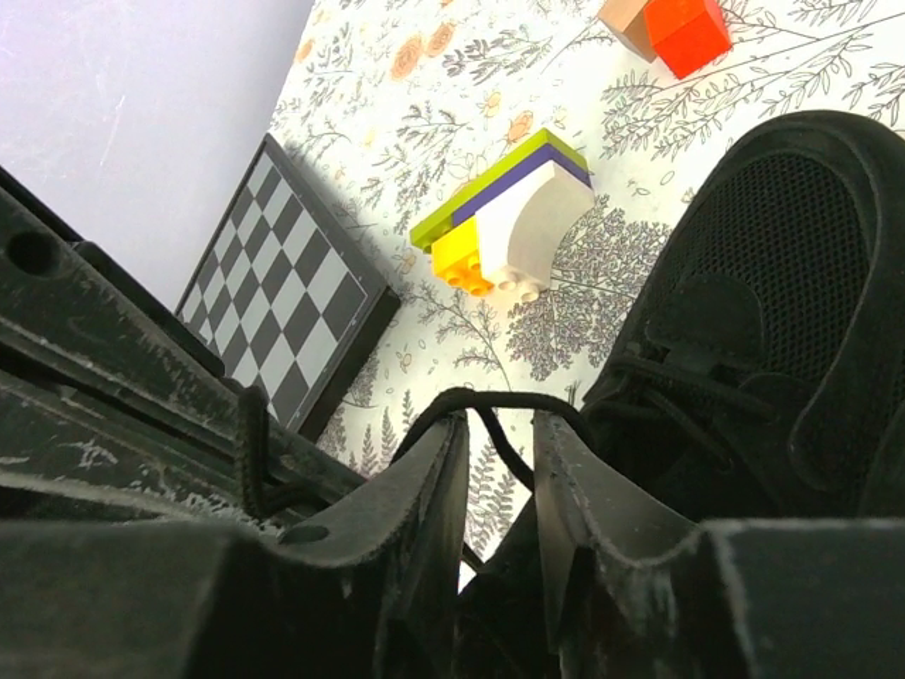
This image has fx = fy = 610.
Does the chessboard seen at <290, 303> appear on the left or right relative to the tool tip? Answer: Hmm, left.
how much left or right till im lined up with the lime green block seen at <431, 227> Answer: Estimate: 3.6 centimetres left.
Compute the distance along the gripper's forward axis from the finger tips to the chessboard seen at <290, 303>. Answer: 21.9 centimetres or so.
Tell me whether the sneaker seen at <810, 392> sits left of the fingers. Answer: No.
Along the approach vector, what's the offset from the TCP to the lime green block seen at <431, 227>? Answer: Approximately 17.0 centimetres.
